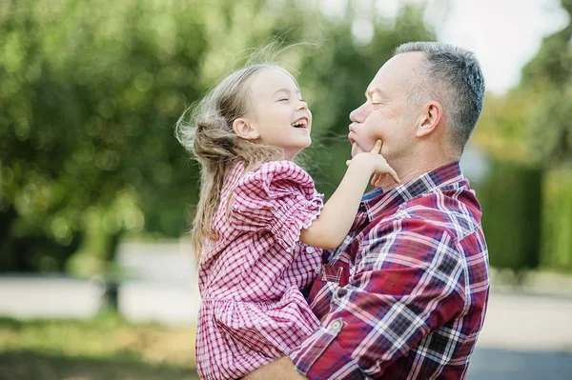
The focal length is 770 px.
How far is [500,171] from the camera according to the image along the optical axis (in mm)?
20734

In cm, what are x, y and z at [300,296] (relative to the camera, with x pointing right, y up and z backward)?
(5, -34, -248)

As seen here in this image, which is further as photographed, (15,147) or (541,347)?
(541,347)

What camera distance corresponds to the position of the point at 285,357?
2324 mm

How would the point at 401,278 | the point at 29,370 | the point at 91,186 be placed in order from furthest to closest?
the point at 91,186 > the point at 29,370 > the point at 401,278

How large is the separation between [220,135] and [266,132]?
0.17 meters

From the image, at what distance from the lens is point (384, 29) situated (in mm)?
12414

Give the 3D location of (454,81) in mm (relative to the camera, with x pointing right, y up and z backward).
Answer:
(582, 376, -2664)

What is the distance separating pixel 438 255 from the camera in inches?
87.6

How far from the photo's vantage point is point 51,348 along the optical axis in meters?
11.1

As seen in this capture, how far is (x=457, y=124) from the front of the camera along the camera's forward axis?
2.66 m

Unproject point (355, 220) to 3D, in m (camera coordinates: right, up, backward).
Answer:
(0.24, -0.11, -2.66)

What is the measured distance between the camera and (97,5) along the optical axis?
10469 mm

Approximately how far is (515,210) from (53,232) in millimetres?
12869

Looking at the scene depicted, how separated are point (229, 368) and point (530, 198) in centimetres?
1942

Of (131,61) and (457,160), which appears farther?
(131,61)

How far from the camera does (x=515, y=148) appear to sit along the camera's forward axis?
3431cm

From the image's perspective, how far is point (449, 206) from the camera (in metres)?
2.44

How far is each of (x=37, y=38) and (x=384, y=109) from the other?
8.06 metres

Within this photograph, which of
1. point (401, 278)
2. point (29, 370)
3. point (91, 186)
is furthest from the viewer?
point (91, 186)

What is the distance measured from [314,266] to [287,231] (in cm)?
29

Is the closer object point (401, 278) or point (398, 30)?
point (401, 278)

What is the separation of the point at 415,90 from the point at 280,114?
49 centimetres
